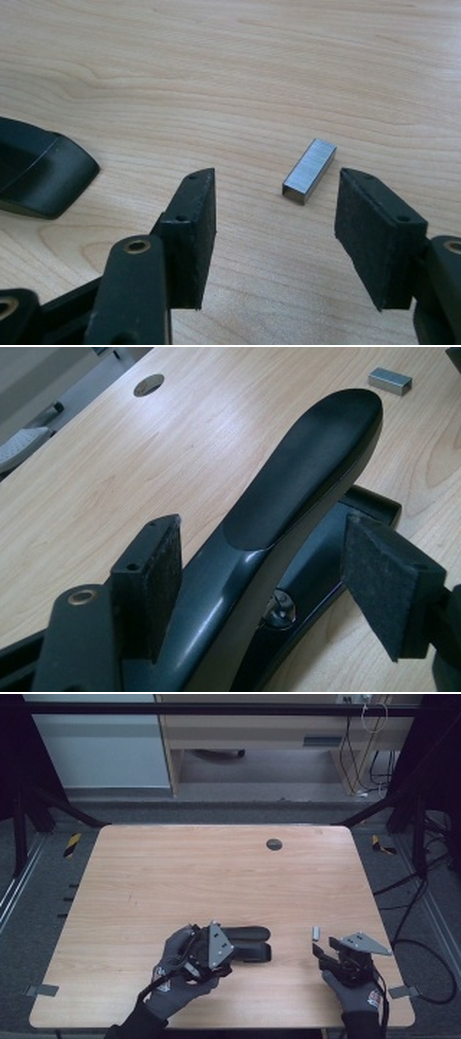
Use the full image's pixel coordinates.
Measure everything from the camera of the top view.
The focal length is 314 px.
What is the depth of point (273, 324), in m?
0.122
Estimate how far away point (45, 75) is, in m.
0.245
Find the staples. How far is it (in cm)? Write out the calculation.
Pixel: (310, 170)
Edge pixels: (297, 163), (320, 177)
Span in the image = √((320 - 297)² + (177 - 163)²) = 27 px
Real span ≈ 1.4 cm
Distance from the camera = focal length × real span / span in the image = 314 × 1.4 / 27 = 16.3 cm
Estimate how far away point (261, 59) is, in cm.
23.4
